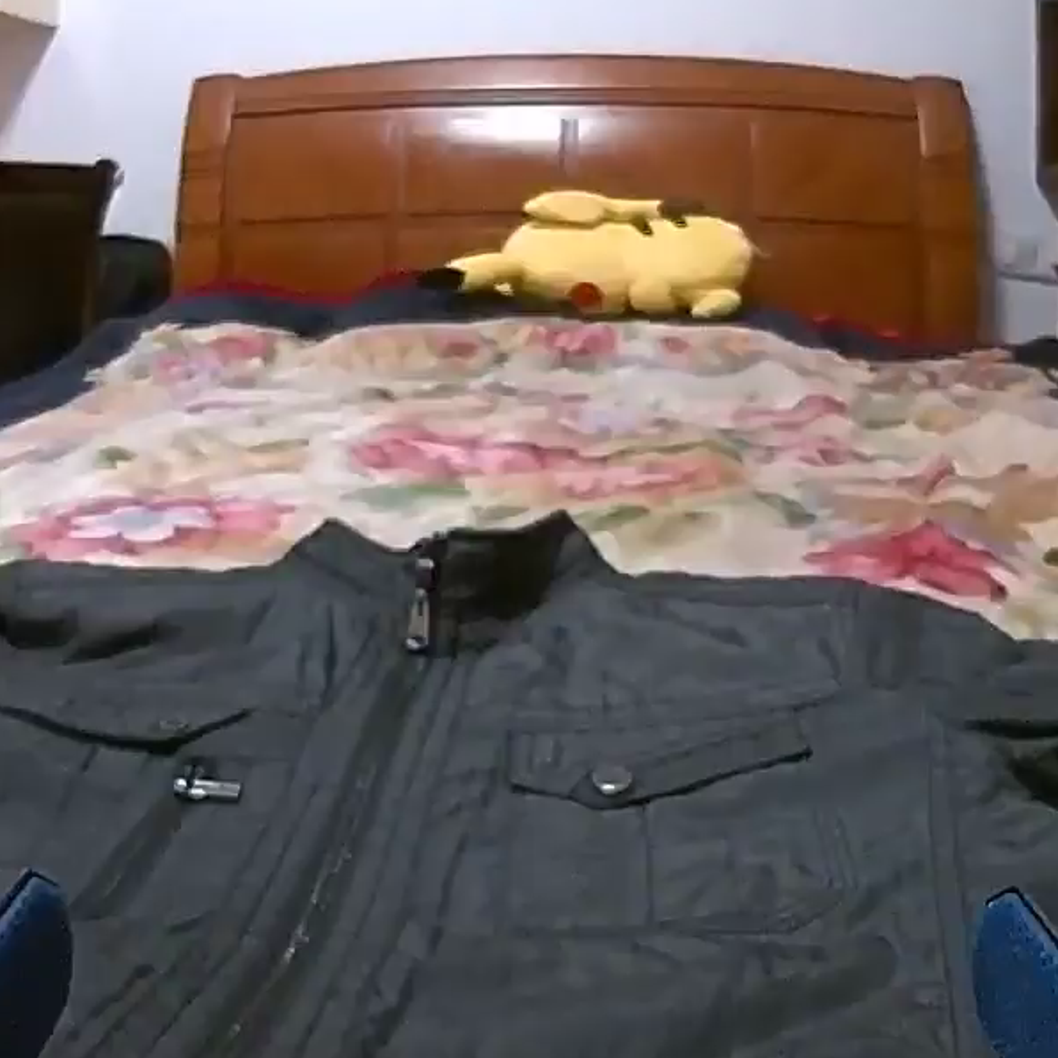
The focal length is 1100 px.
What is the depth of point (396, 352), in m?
1.53
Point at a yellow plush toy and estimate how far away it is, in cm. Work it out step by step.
Position in the image: (654, 256)
Endpoints: (506, 242), (747, 269)
Size in pixels = sqrt((747 - 506)^2 + (269 - 242)^2) = 243 px
Real size: about 37.9 cm
Distance from the camera = focal length * real size / size in pixels = 1100 * 37.9 / 243 = 171.6 cm
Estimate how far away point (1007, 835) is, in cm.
31.0
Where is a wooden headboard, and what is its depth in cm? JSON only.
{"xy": [318, 176], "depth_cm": 187.9}
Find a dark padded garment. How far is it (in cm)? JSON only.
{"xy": [526, 913], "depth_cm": 30.9}
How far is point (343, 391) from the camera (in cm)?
135.5
